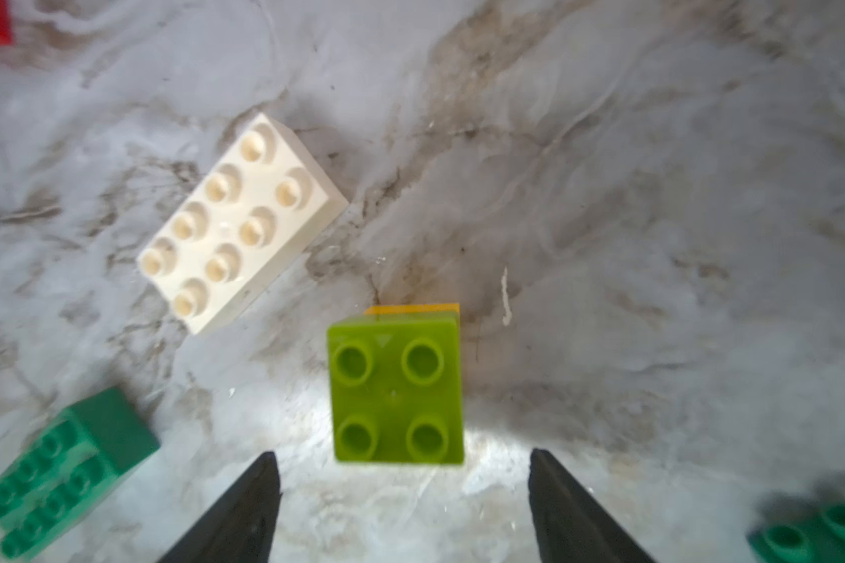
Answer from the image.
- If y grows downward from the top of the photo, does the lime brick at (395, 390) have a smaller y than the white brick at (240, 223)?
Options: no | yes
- no
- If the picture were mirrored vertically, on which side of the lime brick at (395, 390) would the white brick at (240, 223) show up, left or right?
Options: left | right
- left
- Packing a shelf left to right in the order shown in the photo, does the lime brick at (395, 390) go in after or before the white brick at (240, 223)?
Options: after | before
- after
